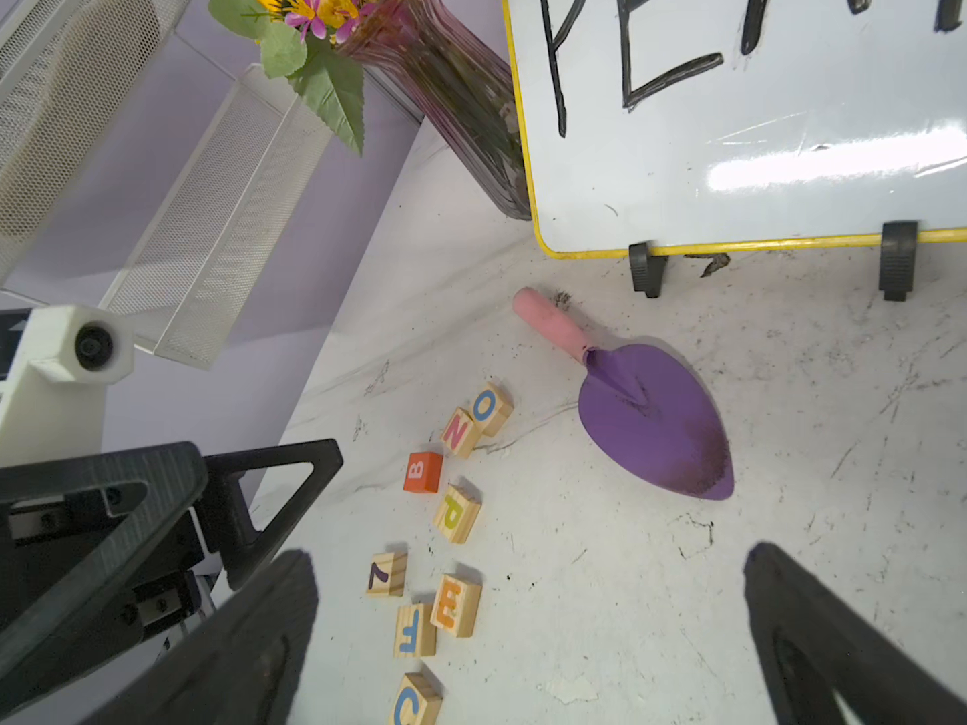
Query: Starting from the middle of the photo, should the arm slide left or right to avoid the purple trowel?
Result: Left
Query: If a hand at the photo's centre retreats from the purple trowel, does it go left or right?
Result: Left
